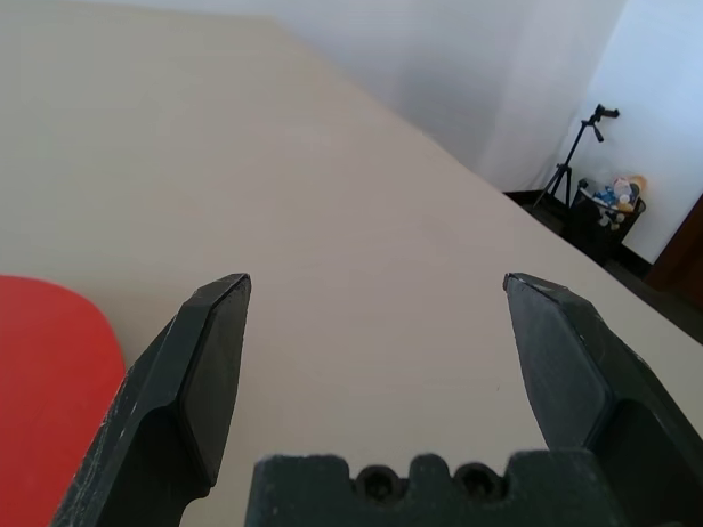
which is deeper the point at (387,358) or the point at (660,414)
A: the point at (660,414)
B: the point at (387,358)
B: the point at (387,358)
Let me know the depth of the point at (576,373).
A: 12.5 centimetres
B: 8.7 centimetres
B: 8.7 centimetres
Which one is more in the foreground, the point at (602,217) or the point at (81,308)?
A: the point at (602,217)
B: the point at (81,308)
B: the point at (81,308)
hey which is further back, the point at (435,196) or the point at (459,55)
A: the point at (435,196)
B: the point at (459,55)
B: the point at (459,55)
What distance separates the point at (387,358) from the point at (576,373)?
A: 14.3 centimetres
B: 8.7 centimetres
A: 14.3 centimetres
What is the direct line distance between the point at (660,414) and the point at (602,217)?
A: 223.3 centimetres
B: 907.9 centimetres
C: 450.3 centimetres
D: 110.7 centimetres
A: 223.3 centimetres
